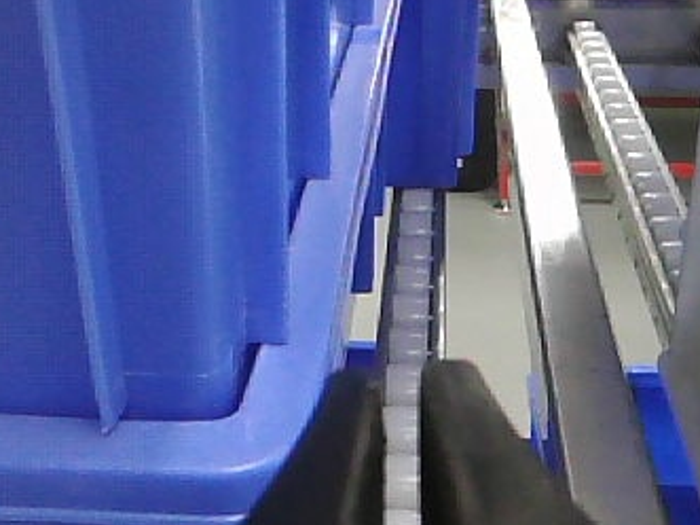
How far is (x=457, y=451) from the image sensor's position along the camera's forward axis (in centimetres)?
9.9

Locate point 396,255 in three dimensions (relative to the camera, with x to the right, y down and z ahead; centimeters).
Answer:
(2.9, -0.5, 65.7)

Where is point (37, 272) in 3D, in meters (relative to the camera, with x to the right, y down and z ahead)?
(-0.063, 0.002, 0.216)

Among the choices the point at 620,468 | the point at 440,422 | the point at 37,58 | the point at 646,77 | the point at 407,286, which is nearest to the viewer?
the point at 440,422

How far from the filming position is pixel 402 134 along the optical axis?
69.6cm

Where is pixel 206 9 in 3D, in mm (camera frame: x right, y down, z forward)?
(-27, -48, 194)

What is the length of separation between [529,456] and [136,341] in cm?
14.1

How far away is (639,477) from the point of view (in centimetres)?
41.3

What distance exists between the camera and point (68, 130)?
19.4 centimetres

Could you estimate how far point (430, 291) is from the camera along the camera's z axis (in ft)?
2.054

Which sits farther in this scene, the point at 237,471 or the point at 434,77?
the point at 434,77

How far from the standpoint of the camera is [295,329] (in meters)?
0.264

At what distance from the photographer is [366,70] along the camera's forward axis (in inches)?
17.37

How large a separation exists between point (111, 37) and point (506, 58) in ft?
2.549

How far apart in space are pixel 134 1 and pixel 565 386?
1.084 feet

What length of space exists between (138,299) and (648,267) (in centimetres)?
50.0

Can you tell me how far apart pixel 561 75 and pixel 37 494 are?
2.957 ft

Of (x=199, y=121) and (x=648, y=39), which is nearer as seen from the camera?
(x=199, y=121)

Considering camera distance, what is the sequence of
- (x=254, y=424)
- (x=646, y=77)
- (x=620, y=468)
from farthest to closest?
(x=646, y=77) > (x=620, y=468) > (x=254, y=424)

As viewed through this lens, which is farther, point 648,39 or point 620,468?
point 648,39

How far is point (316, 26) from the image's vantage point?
310 mm

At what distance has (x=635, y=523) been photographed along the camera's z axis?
1.263 ft

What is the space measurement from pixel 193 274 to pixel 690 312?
32.7 cm
